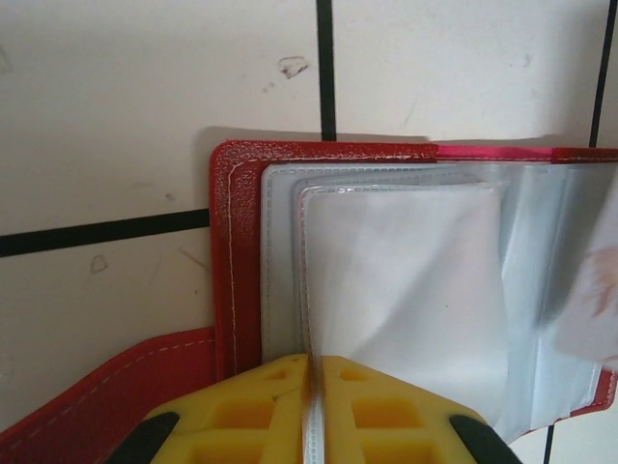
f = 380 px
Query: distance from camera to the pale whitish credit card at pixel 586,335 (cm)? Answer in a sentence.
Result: The z-distance from the camera to the pale whitish credit card at pixel 586,335 is 11.8 cm.
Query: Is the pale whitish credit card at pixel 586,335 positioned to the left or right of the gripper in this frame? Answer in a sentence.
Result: With respect to the fingers, the pale whitish credit card at pixel 586,335 is located on the right.
